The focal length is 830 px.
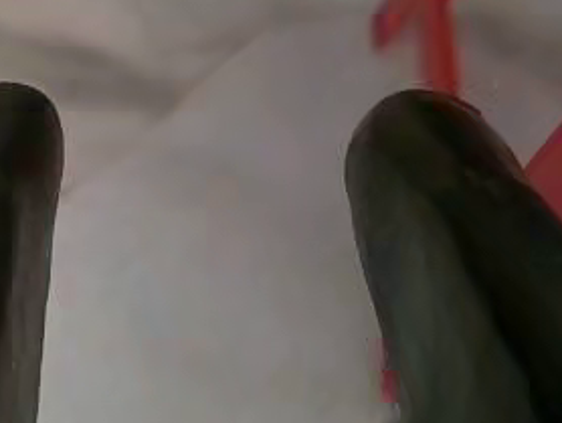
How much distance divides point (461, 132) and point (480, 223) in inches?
0.62

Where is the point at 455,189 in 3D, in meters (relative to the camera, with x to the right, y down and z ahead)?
(0.016, -0.002, 0.082)

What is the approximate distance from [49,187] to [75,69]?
62.5cm

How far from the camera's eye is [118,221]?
2.057 ft

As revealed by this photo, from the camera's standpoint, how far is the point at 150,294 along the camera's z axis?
607 mm

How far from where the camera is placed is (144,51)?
0.70 meters

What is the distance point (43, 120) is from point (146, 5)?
2.156 feet

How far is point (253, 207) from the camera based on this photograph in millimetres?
640

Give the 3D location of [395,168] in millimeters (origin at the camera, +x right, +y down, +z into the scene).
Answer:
(12, -5, 92)

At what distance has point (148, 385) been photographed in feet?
1.91

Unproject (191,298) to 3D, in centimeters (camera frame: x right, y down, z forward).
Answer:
(-6.6, 6.3, 60.8)

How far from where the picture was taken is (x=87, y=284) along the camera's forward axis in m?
0.60

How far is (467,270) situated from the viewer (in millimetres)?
75

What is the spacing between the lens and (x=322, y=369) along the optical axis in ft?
1.96

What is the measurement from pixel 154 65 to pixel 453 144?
0.63 meters

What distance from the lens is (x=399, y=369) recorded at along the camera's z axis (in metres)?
0.09

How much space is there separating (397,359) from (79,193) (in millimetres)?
568
